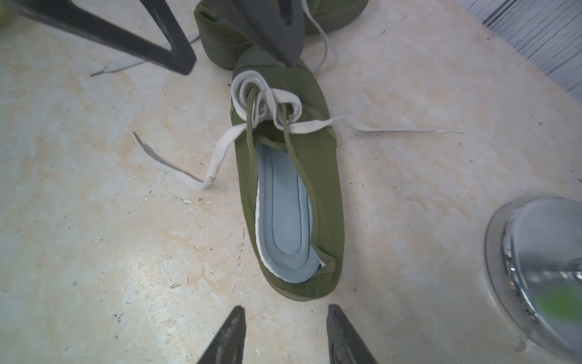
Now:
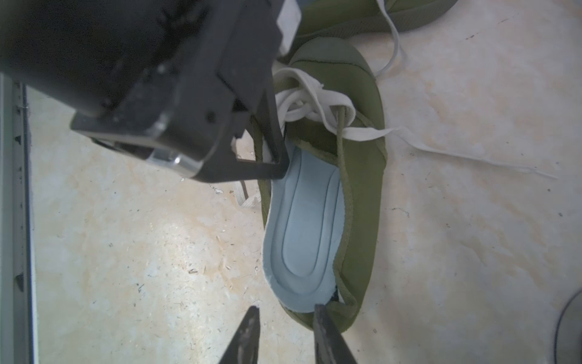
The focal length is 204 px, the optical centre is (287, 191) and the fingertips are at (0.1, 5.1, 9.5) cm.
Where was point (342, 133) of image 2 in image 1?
[289, 129]
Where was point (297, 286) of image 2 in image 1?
[291, 263]
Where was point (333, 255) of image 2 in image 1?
[310, 233]
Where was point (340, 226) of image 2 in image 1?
[310, 207]
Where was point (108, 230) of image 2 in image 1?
[68, 269]
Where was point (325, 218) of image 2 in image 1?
[300, 202]
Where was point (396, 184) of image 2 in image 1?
[348, 162]
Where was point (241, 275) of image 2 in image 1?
[226, 275]
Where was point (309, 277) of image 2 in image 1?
[299, 254]
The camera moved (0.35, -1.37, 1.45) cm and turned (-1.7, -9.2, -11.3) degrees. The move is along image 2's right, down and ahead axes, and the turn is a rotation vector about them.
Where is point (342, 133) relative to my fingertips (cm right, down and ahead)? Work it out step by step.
Match in image 1: (289, 129)
Lens distortion: small, but non-square pixels can throw off triangulation
Depth by eye ~ 14.9 cm
Right of the camera ~ 4.0 cm
Down from the camera ~ -4.0 cm
From the fingertips = (right, down, depth) - fingertips = (4.0, -4.0, 14.9) - (0.1, 5.1, 9.5) = (3.9, -9.1, 5.4) cm
Between the fingers? no
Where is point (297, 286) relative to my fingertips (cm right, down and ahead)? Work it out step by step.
Match in image 1: (291, 263)
Lens distortion: small
Without the rotation = (291, 263) rotated by (1.7, 9.2, 11.3) degrees = (310, 260)
Disparity in y = 260 - 286 = -26 px
Pixels from centre = 260 - 191 = 69 px
Depth = (focal length * move down - pixels from centre * move ahead) / disparity = (204 * (-1.37) - 69 * 1.45) / (-26) = (-279.48 - 100.05) / (-26) = -379.53 / (-26) = 14.6 cm
Right of the camera ~ 0.7 cm
Down from the camera ~ 6.3 cm
From the fingertips = (right, down, depth) - fingertips = (0.7, 6.3, 14.6) - (0.1, 5.1, 9.5) = (0.6, 1.2, 5.1) cm
Between the fingers? no
